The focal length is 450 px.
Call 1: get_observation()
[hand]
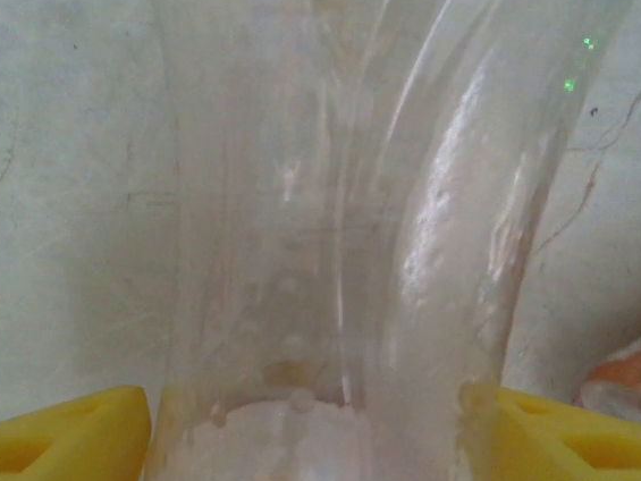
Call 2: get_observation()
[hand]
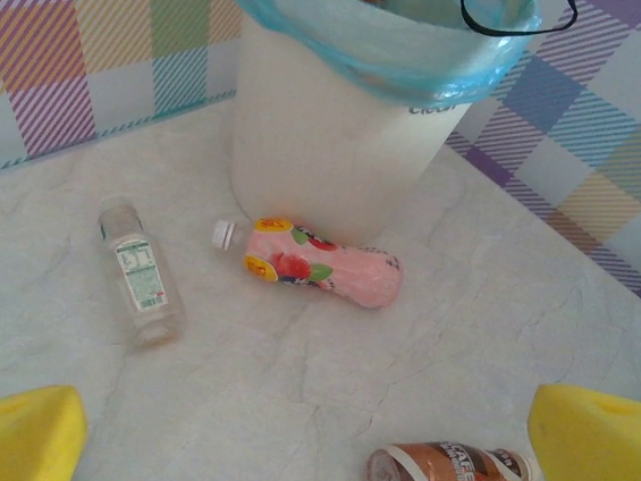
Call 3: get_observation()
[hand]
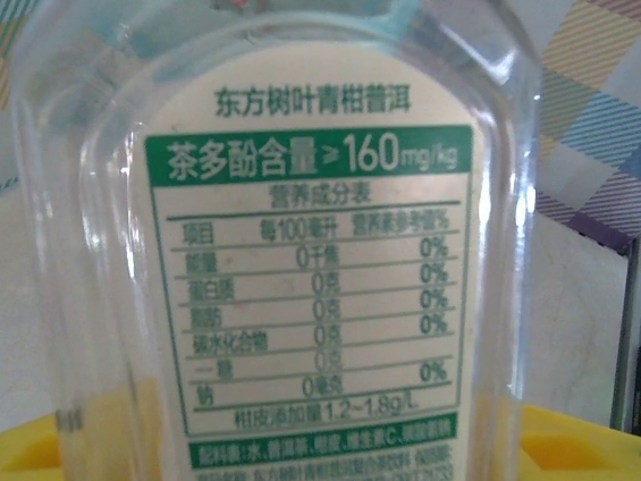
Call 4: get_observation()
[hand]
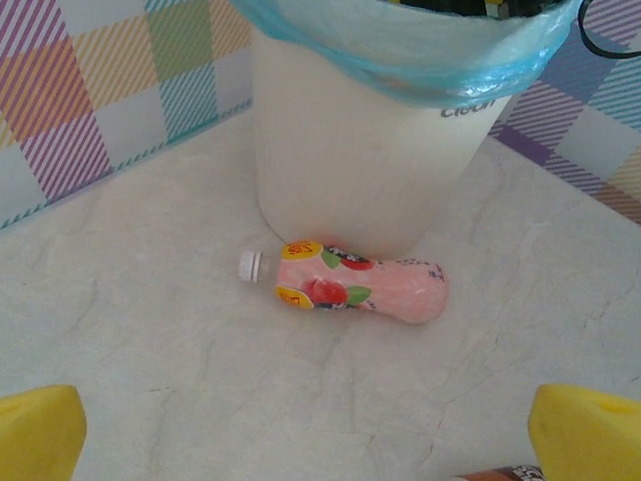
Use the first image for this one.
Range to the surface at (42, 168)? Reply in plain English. Maybe 0.087 meters.
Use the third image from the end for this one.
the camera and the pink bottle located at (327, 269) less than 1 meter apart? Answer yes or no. yes
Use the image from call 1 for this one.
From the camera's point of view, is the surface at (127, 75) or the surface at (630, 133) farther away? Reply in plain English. The surface at (630, 133) is more distant.
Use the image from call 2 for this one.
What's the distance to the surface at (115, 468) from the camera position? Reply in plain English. Roughly 0.353 meters.
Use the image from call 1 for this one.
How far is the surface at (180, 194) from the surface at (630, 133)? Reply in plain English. They're about 0.110 meters apart.
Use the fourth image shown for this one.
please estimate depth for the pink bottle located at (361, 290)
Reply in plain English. Its depth is about 0.435 meters.
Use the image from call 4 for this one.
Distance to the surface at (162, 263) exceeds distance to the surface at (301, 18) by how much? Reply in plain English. The surface at (162, 263) is 0.195 meters farther back.
